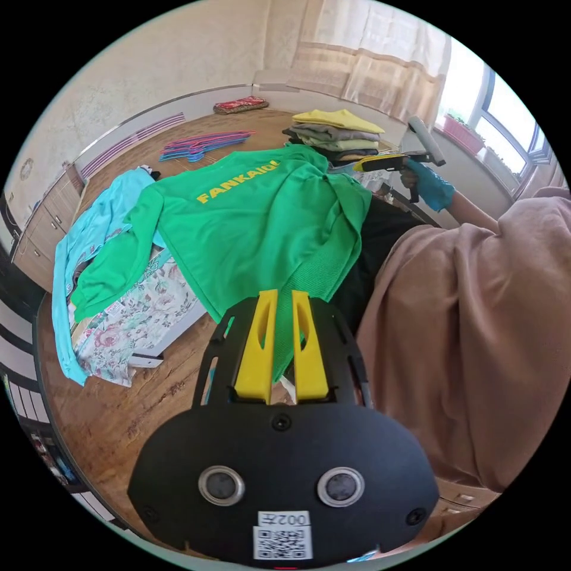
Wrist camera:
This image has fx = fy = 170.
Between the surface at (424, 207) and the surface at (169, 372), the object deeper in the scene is the surface at (424, 207).
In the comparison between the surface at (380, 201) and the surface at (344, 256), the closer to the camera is the surface at (344, 256).
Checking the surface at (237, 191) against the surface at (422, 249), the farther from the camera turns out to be the surface at (237, 191).
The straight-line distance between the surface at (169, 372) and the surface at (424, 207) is two hundred seventy centimetres.
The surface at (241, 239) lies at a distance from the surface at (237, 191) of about twenty-four centimetres.
